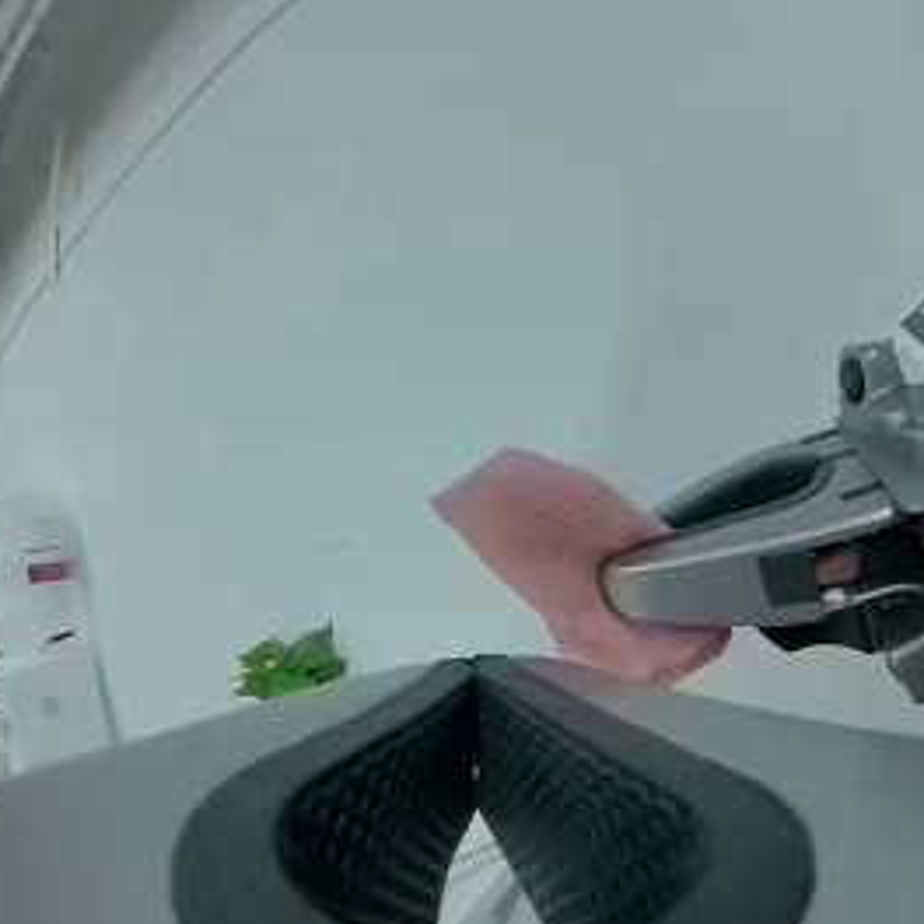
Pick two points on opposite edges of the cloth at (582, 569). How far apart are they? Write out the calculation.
True span ~ 5.9 cm
Opposite edges: (536, 610), (650, 512)
Span in pixels = sqrt((650 - 536)**2 + (610 - 512)**2) = 150 px
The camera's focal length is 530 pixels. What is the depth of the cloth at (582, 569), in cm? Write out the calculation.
Distance = focal length * true span / span in pixels = 530 * 5.9 / 150 = 20.8 cm
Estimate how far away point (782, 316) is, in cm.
49.0
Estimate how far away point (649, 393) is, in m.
0.561
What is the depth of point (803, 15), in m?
0.467
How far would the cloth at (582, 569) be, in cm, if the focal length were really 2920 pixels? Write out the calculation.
Distance = focal length * true span / span in pixels = 2920 * 5.9 / 150 = 114.9 cm
